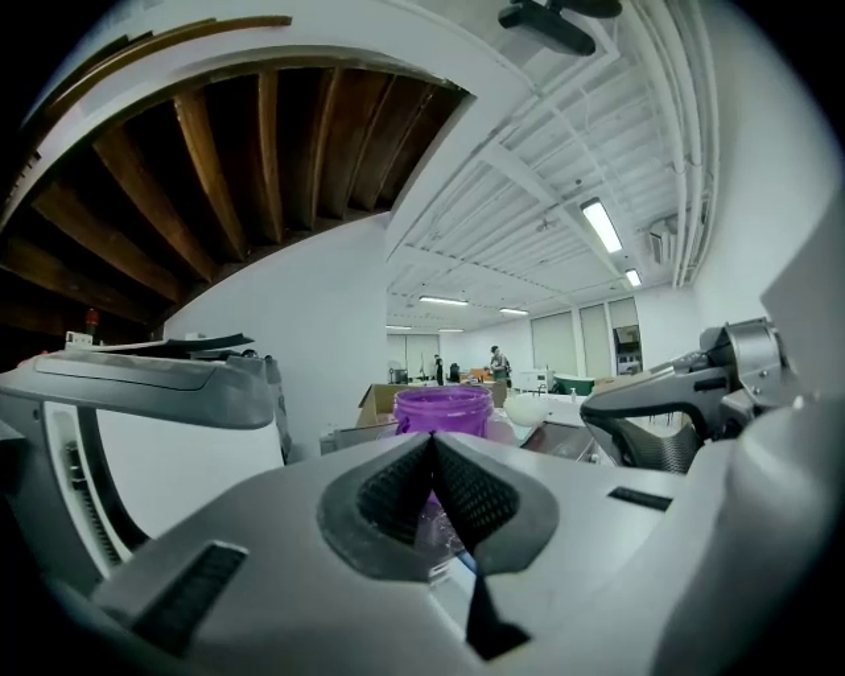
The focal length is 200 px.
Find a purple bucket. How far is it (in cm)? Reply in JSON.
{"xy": [424, 409], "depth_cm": 26.3}
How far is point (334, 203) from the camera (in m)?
1.263
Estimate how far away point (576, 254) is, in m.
2.627
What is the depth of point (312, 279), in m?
1.385
